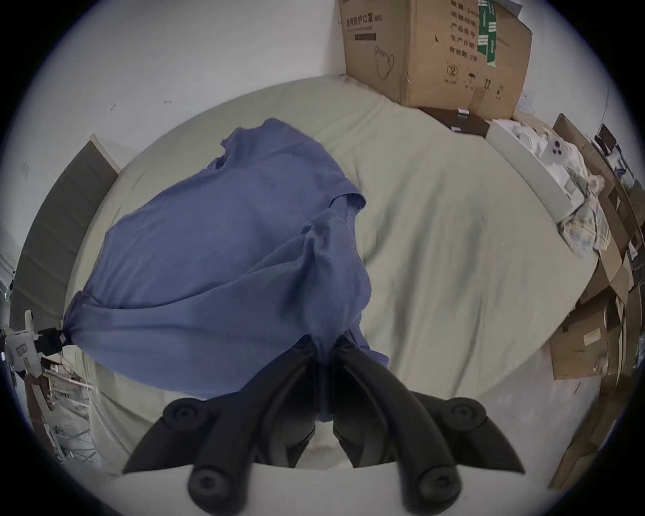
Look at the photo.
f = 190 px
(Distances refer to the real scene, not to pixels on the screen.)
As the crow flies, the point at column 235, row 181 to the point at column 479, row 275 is 35 centimeters.
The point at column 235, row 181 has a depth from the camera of 26 centimeters.
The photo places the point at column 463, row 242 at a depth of 18 centimeters.
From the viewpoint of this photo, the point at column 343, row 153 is 28 centimeters away.
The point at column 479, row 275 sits 16 centimeters from the camera.
